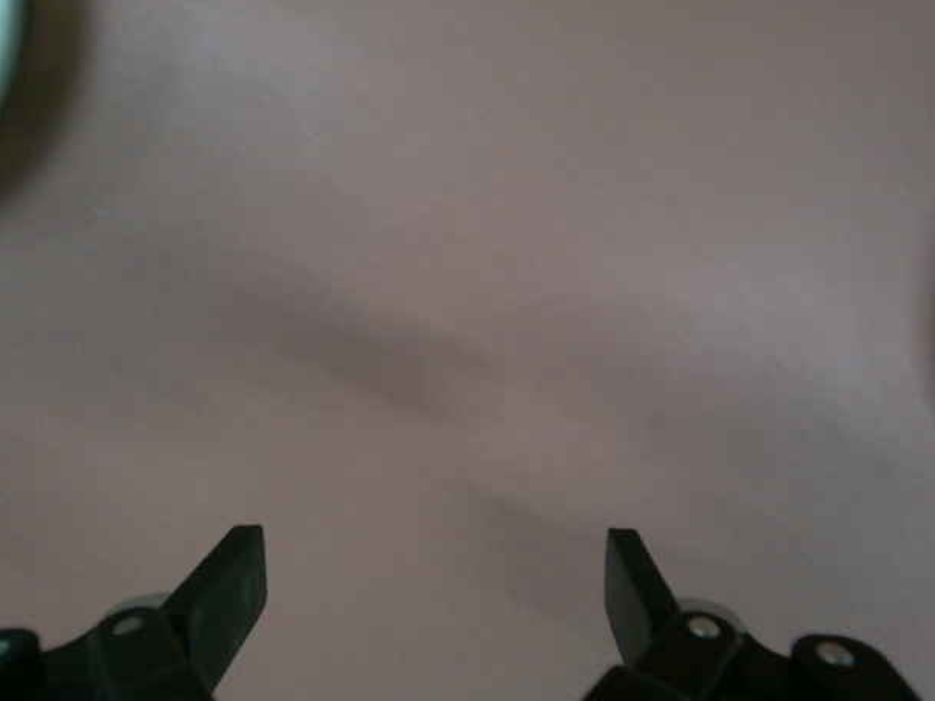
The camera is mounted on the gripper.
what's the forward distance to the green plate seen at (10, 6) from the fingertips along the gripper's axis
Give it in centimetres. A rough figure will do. About 5 cm, forward only.
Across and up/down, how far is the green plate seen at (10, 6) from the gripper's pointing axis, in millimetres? The in-plane displacement from the gripper axis to the green plate seen at (10, 6) amounts to 145 mm to the left and 169 mm up.
